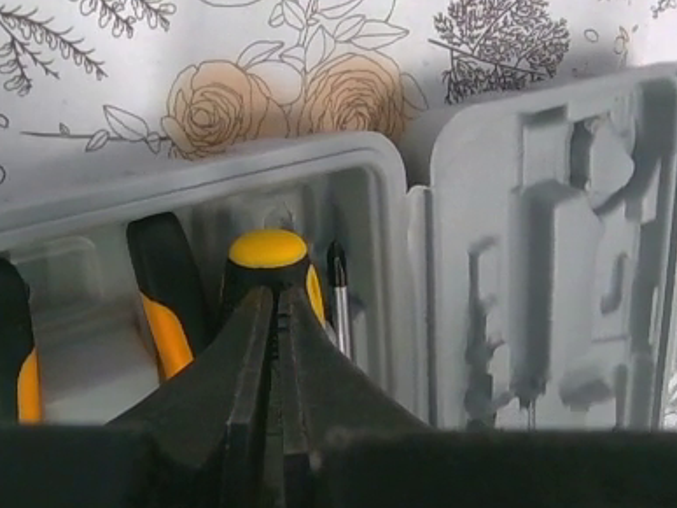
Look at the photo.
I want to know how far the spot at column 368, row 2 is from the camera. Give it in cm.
18 centimetres.
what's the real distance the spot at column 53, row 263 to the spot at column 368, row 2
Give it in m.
0.11 metres.
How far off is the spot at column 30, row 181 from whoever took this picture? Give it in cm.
14 centimetres.
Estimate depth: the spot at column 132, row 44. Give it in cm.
15 centimetres.
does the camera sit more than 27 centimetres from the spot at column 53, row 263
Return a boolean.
False
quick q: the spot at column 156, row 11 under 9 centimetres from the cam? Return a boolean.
False
